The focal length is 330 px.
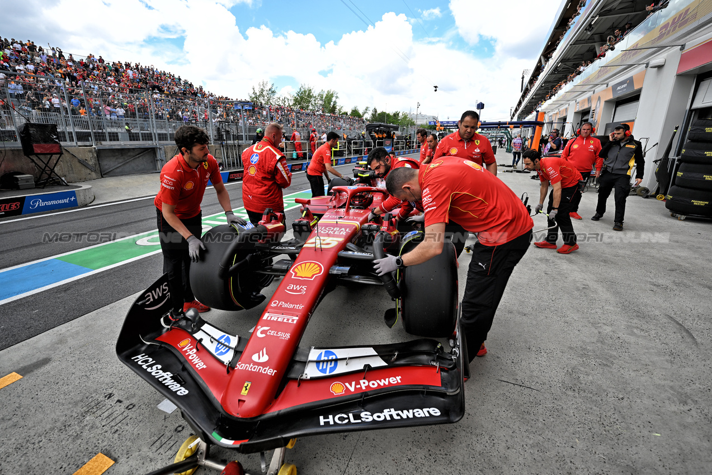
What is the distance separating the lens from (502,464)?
179 centimetres

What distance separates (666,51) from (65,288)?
14.9 metres

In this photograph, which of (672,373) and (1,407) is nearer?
(1,407)

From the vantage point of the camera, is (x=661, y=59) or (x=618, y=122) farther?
(x=618, y=122)

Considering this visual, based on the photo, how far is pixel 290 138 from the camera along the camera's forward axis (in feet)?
59.6

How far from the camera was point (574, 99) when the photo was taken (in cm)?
2125

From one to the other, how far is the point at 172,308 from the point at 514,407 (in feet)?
8.32

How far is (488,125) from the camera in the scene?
64.8 feet

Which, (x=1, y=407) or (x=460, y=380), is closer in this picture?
(x=460, y=380)

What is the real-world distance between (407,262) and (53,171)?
437 inches

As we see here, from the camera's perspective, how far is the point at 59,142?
29.3 feet

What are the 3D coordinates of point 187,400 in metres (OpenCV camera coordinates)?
(-0.90, 0.87, 1.73)

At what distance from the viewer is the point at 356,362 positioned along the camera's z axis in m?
1.96

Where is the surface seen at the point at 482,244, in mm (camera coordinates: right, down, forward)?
(896, 49, 2293)

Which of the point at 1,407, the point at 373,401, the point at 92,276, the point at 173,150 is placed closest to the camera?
the point at 373,401

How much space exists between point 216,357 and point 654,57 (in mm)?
14503

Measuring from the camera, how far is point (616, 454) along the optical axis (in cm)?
184

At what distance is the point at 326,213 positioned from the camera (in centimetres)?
364

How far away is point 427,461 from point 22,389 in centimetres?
276

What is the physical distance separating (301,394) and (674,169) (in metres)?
11.4

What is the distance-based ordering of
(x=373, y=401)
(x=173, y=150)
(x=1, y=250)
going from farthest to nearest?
(x=173, y=150) → (x=1, y=250) → (x=373, y=401)

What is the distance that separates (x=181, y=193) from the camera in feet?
9.87

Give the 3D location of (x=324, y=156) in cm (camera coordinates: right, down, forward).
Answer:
(-60, -154, 620)
